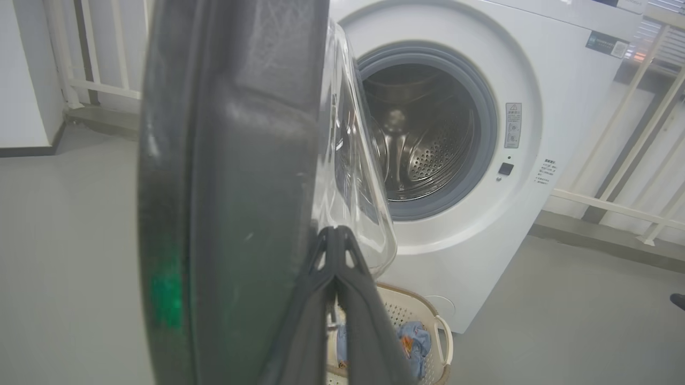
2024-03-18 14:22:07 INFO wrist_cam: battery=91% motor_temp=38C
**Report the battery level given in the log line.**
91%

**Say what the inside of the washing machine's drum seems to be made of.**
Shiny metal, probably stainless steel

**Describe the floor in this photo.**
It is a smooth, plain grey floor.

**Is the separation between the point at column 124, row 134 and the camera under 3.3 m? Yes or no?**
yes

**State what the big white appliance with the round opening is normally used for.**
It is normally used for washing clothes.

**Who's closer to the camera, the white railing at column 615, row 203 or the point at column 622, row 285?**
the point at column 622, row 285

